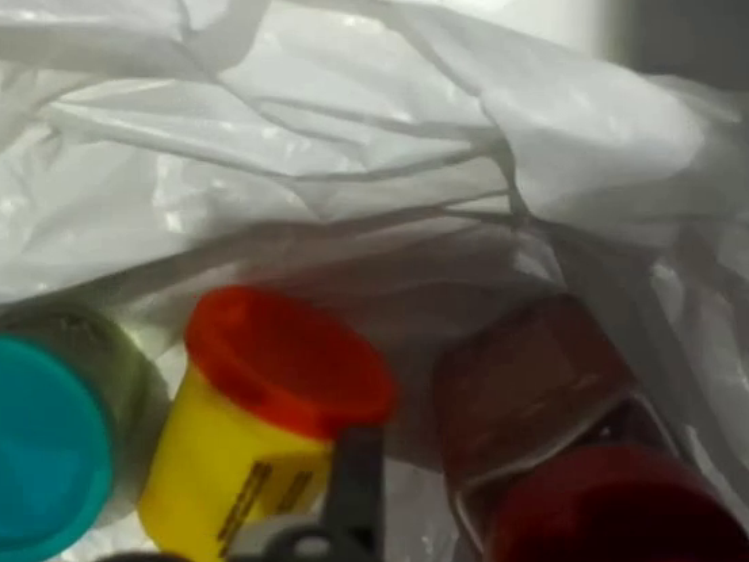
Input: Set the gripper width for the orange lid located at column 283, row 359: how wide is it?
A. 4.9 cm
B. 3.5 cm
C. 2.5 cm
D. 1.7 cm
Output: A.
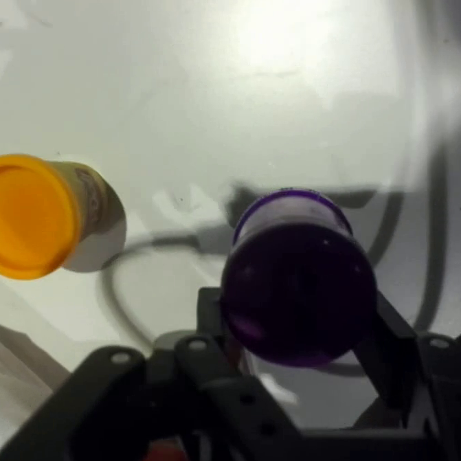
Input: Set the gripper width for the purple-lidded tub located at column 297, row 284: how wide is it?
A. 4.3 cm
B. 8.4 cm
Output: A.
